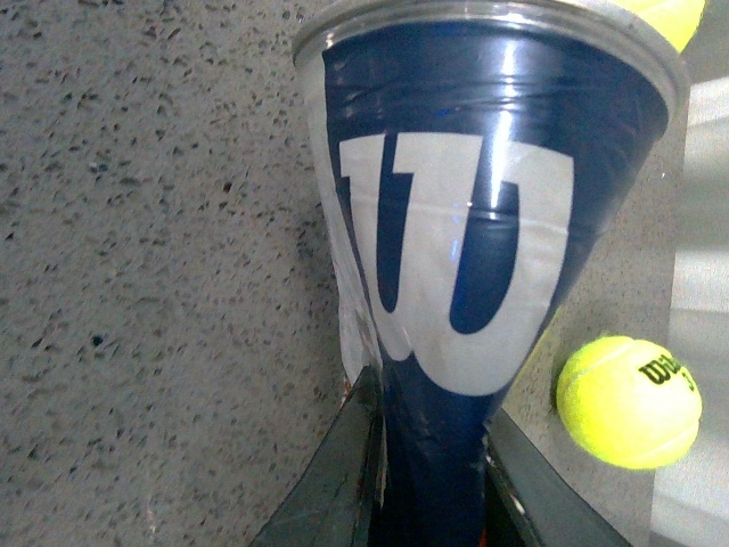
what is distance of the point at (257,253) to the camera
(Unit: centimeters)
14.2 cm
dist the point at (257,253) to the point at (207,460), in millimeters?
63 mm
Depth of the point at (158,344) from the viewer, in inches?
4.8 in
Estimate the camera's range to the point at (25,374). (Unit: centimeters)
10.4 cm
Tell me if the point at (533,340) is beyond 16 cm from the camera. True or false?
false
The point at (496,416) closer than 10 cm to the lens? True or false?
true
